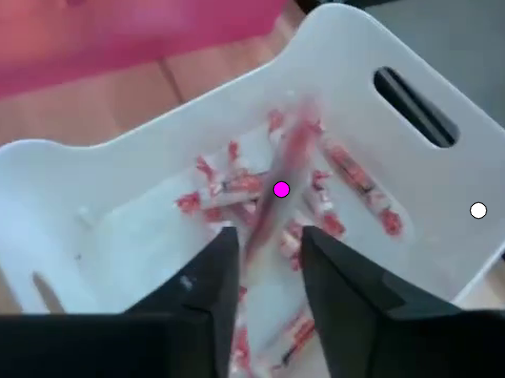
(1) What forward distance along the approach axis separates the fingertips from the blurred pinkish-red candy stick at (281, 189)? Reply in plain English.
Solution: The blurred pinkish-red candy stick at (281, 189) is 3.8 inches ahead.
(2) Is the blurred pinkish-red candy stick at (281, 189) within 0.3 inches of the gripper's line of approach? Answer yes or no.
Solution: no
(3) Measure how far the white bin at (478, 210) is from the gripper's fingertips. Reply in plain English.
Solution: 4.4 inches, roughly.
